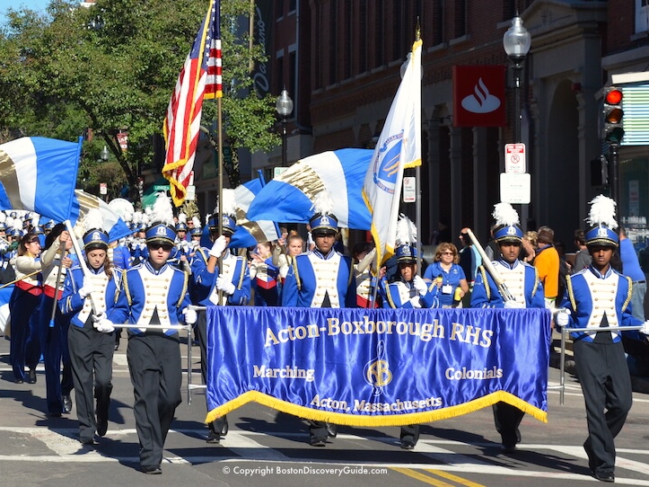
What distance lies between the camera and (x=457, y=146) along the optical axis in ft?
110

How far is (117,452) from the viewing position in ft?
37.4

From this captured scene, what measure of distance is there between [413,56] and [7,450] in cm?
482

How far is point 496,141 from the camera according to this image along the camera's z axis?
32.0 meters

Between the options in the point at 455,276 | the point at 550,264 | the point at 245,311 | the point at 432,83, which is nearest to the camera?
the point at 245,311

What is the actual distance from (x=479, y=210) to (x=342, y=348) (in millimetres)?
21767

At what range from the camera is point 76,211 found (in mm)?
13848

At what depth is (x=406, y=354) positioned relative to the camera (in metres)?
10.7

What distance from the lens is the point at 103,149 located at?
2394 inches

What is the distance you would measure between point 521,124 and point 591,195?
322 centimetres

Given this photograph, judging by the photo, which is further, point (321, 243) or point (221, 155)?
point (221, 155)

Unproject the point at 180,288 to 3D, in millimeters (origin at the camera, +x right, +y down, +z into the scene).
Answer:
(-1169, 369, 10956)

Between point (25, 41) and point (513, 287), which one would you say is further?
point (25, 41)

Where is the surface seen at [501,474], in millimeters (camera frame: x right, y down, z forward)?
(1362, 1780, 10381)

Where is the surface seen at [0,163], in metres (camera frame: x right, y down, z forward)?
(-3.32, -0.82, 13.80)

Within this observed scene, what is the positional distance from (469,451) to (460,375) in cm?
119

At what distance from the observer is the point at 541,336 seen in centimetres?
1069

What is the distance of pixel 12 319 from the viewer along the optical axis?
55.0 feet

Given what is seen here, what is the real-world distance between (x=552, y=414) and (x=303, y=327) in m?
4.56

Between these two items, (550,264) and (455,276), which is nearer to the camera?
(455,276)

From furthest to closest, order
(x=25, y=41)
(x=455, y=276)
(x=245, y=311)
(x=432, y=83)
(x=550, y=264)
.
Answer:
(x=25, y=41), (x=432, y=83), (x=550, y=264), (x=455, y=276), (x=245, y=311)

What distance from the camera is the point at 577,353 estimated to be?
34.5 ft

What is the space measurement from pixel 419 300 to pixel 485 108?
16.7 metres
